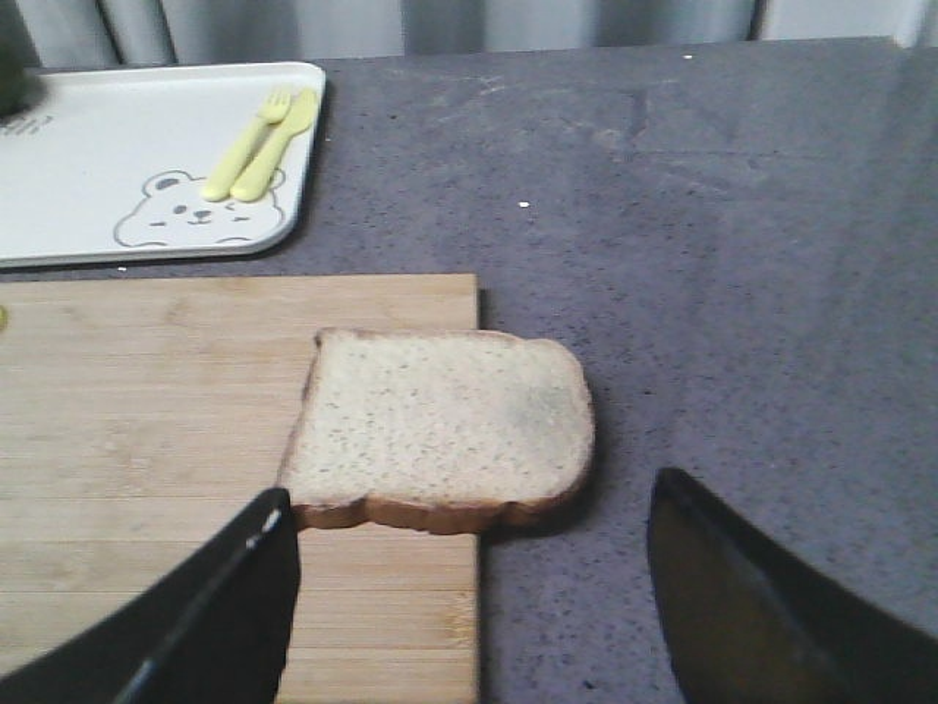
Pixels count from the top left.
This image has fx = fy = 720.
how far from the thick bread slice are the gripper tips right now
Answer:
207 millimeters
